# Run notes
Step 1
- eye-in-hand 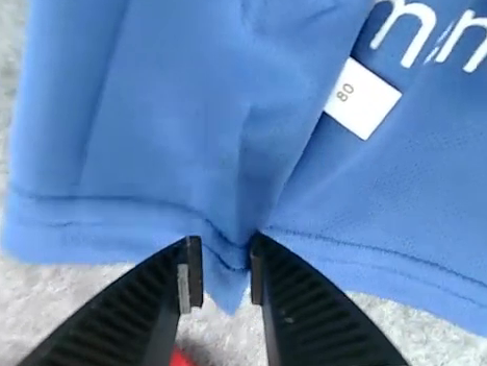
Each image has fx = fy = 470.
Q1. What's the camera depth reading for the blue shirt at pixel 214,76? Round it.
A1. 5 inches.

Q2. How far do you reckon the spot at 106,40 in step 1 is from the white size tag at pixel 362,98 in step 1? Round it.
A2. 3 inches.

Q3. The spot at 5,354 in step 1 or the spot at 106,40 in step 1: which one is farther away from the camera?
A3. The spot at 5,354 in step 1.

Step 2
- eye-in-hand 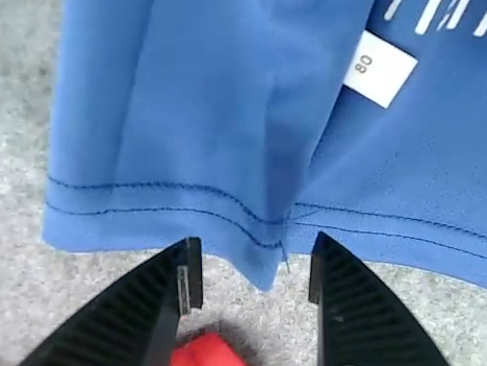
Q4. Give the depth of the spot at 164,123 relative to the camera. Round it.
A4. 6 inches.

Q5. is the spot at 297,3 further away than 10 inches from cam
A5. No.

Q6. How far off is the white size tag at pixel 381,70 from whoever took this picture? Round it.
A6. 5 inches.

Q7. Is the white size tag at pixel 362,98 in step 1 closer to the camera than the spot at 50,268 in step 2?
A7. Yes.

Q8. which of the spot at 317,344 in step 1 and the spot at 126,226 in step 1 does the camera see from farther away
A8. The spot at 126,226 in step 1.

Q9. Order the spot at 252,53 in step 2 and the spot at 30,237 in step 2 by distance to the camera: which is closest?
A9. The spot at 252,53 in step 2.

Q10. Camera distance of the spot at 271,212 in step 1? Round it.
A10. 5 inches.

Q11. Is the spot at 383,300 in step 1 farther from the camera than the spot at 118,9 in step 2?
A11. Yes.

